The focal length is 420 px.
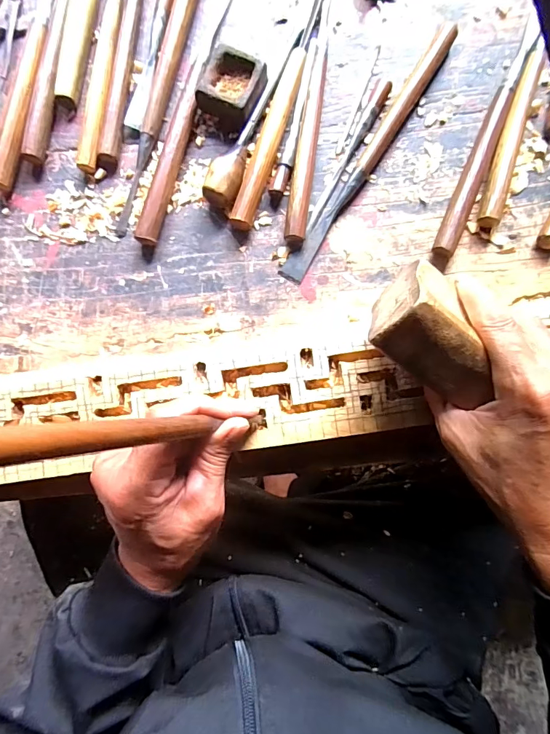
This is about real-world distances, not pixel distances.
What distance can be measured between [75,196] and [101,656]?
13.95 inches

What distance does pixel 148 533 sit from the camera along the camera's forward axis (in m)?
0.25

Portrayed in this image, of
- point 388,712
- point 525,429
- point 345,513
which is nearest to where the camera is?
point 525,429

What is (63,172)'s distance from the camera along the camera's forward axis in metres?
0.37

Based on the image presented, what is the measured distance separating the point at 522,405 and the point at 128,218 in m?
0.33

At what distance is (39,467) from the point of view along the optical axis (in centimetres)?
31.8

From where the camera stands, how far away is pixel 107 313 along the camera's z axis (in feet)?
1.17

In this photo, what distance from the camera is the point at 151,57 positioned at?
368mm

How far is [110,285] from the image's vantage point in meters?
0.36

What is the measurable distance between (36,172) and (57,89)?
71mm

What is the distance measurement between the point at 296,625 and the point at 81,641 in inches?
6.38

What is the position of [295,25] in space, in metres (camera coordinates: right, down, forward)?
(0.018, -0.299, 0.369)

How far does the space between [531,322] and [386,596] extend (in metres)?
0.30

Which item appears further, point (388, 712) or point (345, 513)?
point (345, 513)

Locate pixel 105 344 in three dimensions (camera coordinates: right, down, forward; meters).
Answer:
(-0.143, -0.019, 0.354)

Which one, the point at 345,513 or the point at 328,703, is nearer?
the point at 328,703

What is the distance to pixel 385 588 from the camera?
1.378 ft

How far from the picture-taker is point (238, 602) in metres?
0.36

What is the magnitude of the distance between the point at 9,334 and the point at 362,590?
15.92 inches

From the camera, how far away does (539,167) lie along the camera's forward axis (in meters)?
0.36

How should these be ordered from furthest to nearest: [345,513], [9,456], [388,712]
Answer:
[345,513], [388,712], [9,456]

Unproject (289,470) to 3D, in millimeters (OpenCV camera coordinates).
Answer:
(12, 86, 349)

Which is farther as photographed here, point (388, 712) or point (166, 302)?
point (166, 302)
